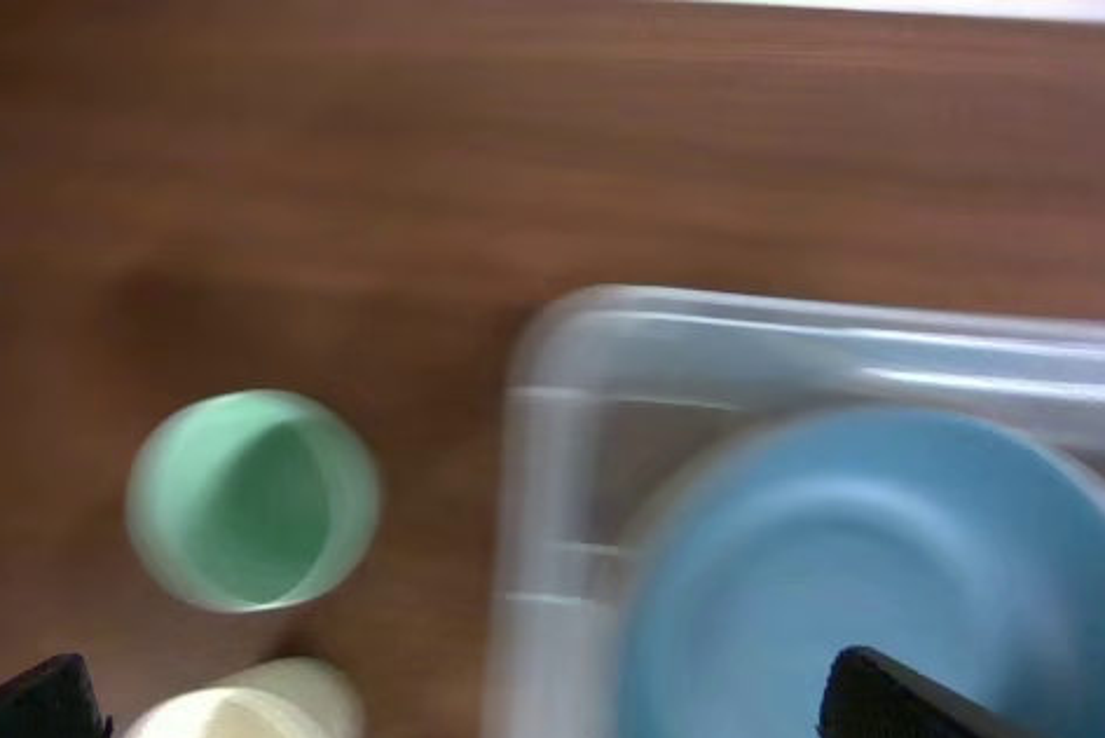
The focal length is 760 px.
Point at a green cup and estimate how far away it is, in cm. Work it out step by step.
Location: (251, 504)
Edges: (127, 501), (378, 501)
Apparent size = 378 - 127 = 251 px
Real size ≈ 12.1 cm
Distance from the camera = focal length × real size / apparent size = 760 × 12.1 / 251 = 36.6 cm
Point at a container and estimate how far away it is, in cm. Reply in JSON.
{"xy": [637, 420], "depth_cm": 33.7}
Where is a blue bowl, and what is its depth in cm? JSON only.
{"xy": [893, 530], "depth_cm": 30.2}
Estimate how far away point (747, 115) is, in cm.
34.7
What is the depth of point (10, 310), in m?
0.371
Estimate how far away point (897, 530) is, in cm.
30.1
